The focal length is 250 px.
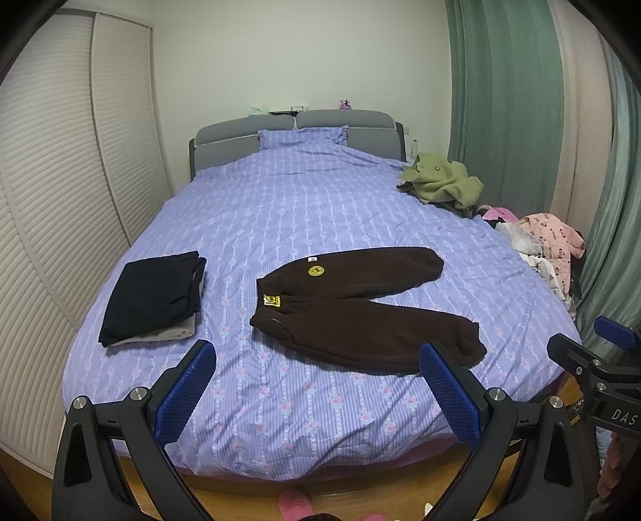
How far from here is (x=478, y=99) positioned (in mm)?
1339

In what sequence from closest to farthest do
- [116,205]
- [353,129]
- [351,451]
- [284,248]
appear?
[351,451] < [284,248] < [116,205] < [353,129]

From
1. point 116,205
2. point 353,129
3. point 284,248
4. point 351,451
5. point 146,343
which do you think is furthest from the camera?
point 353,129

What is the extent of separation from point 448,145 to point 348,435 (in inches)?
108.07

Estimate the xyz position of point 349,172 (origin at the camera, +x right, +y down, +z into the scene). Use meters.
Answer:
(0.206, -0.645, 1.477)

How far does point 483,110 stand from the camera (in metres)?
1.339

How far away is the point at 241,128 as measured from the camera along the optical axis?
1.756 m

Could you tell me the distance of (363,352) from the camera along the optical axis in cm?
48.0

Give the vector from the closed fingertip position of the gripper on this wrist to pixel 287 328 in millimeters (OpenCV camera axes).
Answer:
(-62, 79, 361)

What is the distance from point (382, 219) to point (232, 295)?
637 millimetres

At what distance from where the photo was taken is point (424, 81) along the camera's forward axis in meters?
1.677

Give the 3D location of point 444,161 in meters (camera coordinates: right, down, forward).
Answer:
(0.704, -0.617, 1.137)

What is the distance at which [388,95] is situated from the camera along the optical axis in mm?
1817

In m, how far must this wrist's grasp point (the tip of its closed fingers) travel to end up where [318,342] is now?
0.369

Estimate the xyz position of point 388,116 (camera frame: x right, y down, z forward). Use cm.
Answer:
(64.5, -141.9, 184.2)

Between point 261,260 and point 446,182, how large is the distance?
3.048ft

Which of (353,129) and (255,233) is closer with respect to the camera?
(255,233)

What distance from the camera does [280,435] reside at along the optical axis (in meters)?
0.386

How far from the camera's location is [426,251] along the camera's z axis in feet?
2.354

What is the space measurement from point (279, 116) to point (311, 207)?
1.347m

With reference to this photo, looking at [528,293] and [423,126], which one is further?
[423,126]

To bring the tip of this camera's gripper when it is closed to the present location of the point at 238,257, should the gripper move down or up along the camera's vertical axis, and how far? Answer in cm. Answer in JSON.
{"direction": "up", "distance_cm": 8.6}

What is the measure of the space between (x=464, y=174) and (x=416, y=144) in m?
1.355

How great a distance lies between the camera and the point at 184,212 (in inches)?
44.03

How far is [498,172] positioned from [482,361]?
5.845 feet

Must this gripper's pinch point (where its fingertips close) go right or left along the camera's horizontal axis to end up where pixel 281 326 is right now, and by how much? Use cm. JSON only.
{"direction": "left", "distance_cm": 7.4}

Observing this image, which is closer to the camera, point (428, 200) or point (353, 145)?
point (428, 200)
